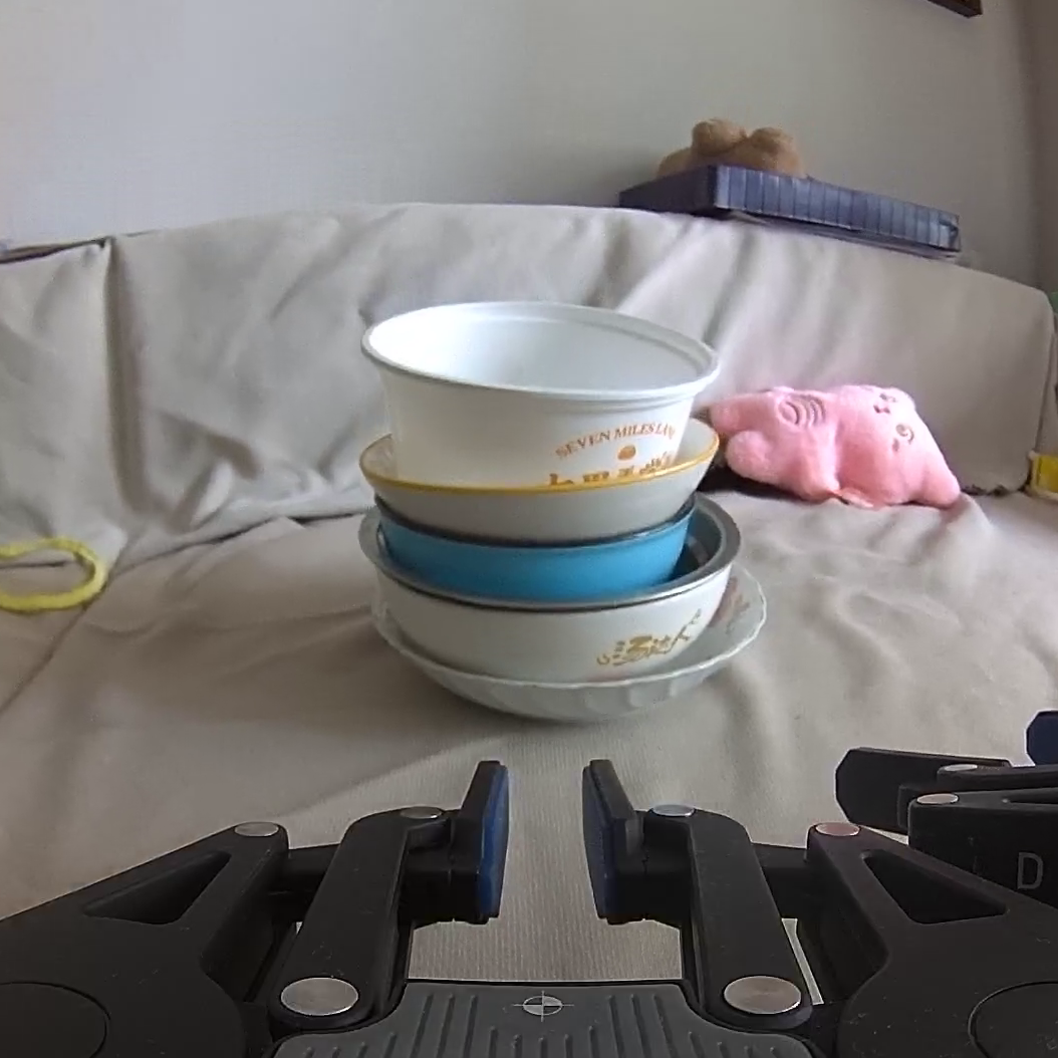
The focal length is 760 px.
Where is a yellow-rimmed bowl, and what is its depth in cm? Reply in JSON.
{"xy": [584, 511], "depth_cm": 27.4}
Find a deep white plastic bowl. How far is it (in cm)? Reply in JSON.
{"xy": [500, 393], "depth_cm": 24.9}
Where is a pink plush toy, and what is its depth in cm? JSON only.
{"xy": [863, 448], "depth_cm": 64.3}
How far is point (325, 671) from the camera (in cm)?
36.9
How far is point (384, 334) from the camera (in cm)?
29.8
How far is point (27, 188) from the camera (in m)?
0.67
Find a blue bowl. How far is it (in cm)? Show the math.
Location: (617, 565)
Endpoints: (386, 551), (682, 550)
Apparent span = sqrt((682 - 386)**2 + (551 - 550)**2) = 296 px
Physical span ~ 12.2 cm
Distance from the camera = focal length * physical span / apparent span = 760 * 12.2 / 296 = 31.3 cm
